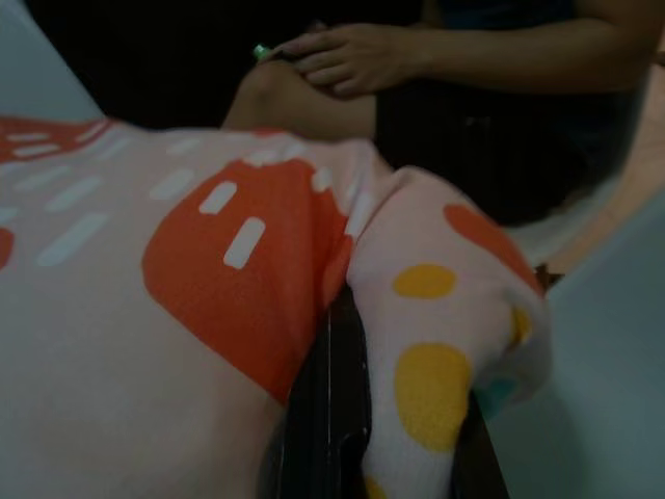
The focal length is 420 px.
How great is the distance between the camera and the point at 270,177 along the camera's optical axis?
0.117 metres

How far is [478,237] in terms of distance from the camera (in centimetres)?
9.8

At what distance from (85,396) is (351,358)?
0.046 meters

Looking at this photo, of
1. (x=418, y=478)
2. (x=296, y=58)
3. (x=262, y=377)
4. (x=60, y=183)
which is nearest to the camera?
(x=418, y=478)

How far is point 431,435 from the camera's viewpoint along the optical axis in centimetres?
5.9

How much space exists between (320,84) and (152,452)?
49.1 centimetres

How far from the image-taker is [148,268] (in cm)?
8.8

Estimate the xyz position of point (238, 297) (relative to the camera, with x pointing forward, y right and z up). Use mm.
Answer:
(84, -19, -10)

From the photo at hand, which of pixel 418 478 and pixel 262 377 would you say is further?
pixel 262 377

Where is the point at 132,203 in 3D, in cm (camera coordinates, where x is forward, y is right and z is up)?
(11.0, -5.2, 1.1)

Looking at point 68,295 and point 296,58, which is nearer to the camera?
point 68,295

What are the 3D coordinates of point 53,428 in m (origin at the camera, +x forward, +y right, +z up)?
(0.067, -0.045, -0.029)

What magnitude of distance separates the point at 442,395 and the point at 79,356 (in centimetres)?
6.3

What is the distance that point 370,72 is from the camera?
1.579 ft

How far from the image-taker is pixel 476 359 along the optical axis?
68 mm

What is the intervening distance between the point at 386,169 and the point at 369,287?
0.052m

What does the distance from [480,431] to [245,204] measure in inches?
2.87

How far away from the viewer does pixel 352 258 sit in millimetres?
101

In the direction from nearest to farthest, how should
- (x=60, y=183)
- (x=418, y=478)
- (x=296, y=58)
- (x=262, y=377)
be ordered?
1. (x=418, y=478)
2. (x=262, y=377)
3. (x=60, y=183)
4. (x=296, y=58)

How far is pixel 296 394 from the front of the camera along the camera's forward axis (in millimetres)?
73

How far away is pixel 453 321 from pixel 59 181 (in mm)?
118

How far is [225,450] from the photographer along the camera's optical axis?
70mm

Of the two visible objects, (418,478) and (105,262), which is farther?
(105,262)
